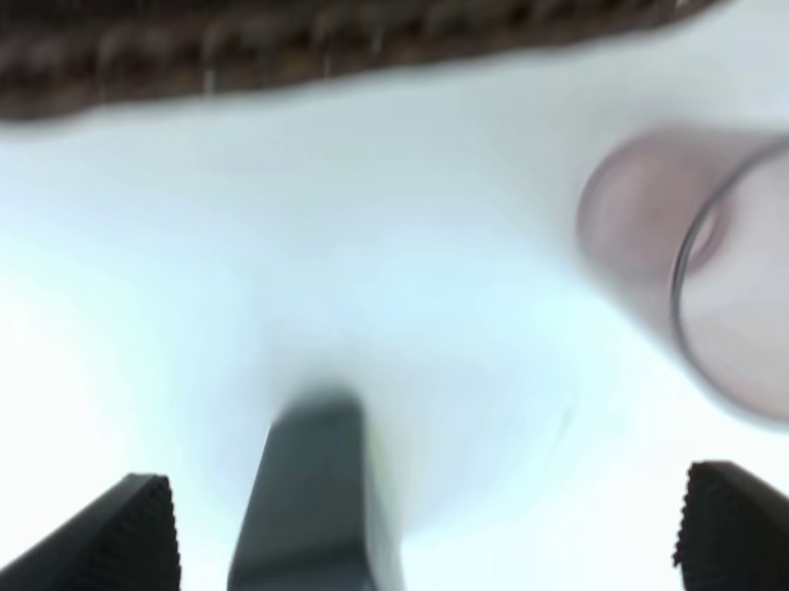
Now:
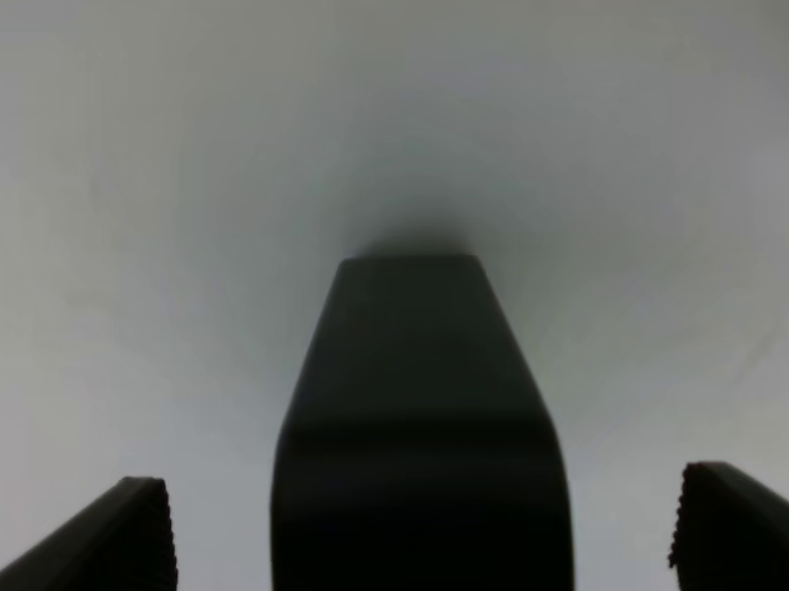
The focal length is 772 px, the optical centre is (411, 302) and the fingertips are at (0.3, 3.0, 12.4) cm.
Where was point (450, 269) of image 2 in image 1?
[339, 423]
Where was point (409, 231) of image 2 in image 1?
[315, 385]
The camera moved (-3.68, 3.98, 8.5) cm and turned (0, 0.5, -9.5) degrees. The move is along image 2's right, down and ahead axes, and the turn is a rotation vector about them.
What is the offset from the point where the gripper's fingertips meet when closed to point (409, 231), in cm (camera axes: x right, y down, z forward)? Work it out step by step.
Same point in image 1: (315, 385)
Lens distortion: small
Corrected for the turn = (315, 385) rotated by (0, -0.5, 9.5) degrees = (296, 368)
Disparity in y = 368 - 231 = 137 px
Pixels from centre = 368 - 302 = 66 px
Depth = (focal length * move down - pixels from centre * move ahead) / disparity = (772 * 3.98 - 66 * 8.5) / 137 = (3072.56 - 561) / 137 = 2511.56 / 137 = 18.3 cm
Right of the camera = (x - centre x) * depth / focal length = (409 - 411) * 18.3 / 772 = 0.0 cm
Down from the camera = (y - centre y) * depth / focal length = (231 - 302) * 18.3 / 772 = -1.7 cm
Offset = (right, down, depth) - fingertips = (0.0, -1.7, 18.3) - (0.3, 3.0, 12.4) = (-0.3, -4.7, 5.9) cm
Is that point where the fingertips would close? no
